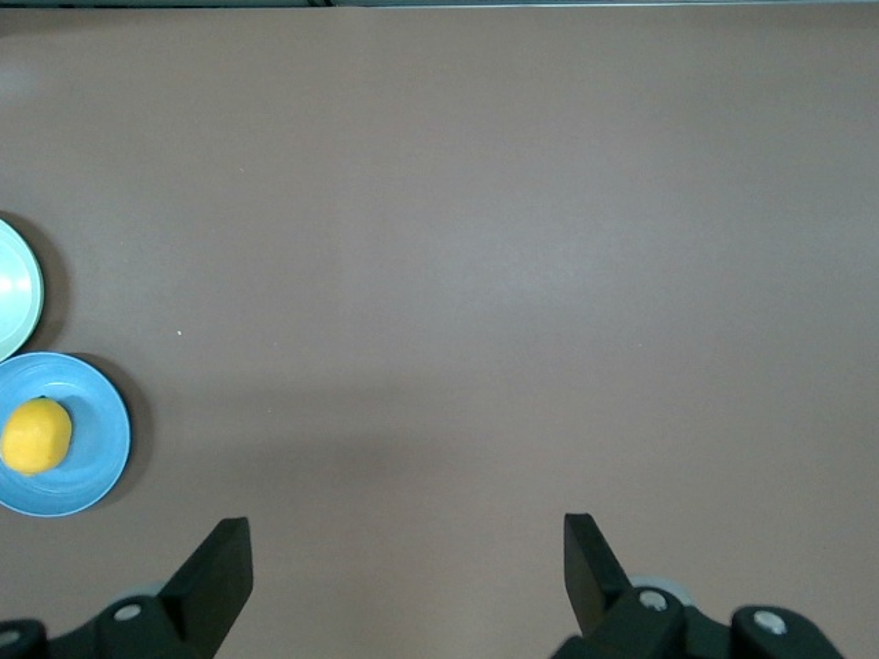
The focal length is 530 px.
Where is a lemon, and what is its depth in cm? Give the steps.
Pixel: (36, 435)
Opposite edges: (19, 473), (55, 401)
Size in pixels = sqrt((55 - 19)^2 + (473 - 401)^2) = 80 px
Physical size ≈ 8.7 cm
Distance = focal length * physical size / size in pixels = 530 * 8.7 / 80 = 57.6 cm
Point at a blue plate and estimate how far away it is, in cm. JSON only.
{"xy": [100, 459], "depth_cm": 64.1}
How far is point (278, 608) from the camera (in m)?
0.663
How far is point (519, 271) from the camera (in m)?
0.639
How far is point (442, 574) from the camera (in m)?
0.660
